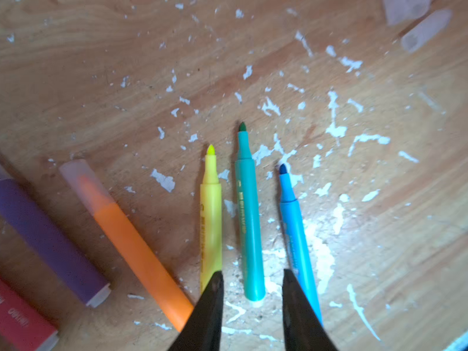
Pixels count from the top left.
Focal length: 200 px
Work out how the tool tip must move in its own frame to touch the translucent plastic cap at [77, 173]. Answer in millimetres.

Left 114 mm, up 26 mm, forward 54 mm

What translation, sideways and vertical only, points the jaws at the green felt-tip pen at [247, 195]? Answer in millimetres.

Left 0 mm, up 9 mm

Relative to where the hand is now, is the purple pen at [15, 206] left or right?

Left

